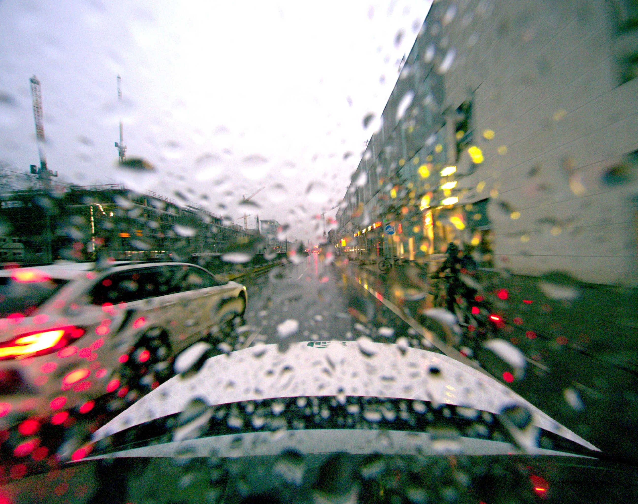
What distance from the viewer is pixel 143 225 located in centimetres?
7047

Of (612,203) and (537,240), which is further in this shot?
(537,240)

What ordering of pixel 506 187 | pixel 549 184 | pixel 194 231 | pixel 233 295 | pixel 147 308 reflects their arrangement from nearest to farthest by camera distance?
pixel 147 308 → pixel 233 295 → pixel 549 184 → pixel 506 187 → pixel 194 231

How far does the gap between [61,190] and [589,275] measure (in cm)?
6290

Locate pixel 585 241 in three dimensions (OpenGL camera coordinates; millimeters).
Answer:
(8149, 276, -7434)

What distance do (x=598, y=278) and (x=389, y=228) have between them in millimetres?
8345

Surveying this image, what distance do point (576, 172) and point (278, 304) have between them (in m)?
10.2

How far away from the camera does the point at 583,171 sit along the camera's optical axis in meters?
7.35

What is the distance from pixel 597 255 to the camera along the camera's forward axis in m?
7.15

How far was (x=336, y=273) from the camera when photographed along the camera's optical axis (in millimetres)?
42523

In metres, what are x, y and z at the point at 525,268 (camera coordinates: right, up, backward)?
(8.15, -0.72, -9.63)

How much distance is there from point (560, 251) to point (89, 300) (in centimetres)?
1194

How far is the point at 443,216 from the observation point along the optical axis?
16.3 metres

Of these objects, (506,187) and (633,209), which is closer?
(633,209)

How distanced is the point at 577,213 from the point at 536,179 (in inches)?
79.1

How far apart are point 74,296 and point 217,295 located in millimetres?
2320

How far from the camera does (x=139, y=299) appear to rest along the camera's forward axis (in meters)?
2.67

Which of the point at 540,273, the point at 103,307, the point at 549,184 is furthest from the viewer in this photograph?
the point at 540,273

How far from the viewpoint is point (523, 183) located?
31.2ft

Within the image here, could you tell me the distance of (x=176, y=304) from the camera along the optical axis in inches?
129

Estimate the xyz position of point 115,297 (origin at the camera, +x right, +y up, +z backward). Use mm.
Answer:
(-2101, -469, -2414)

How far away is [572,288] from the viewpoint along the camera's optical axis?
7794 mm
